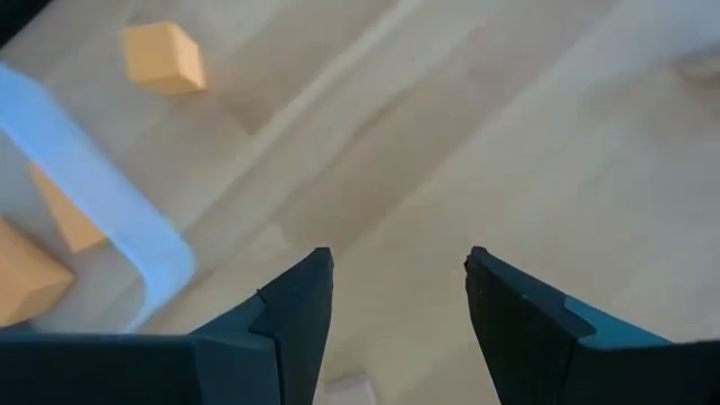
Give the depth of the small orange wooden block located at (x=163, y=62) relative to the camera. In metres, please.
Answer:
It's roughly 0.200 metres from the lens.
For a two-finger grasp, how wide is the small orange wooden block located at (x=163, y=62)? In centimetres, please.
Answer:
Around 4.0 centimetres across.
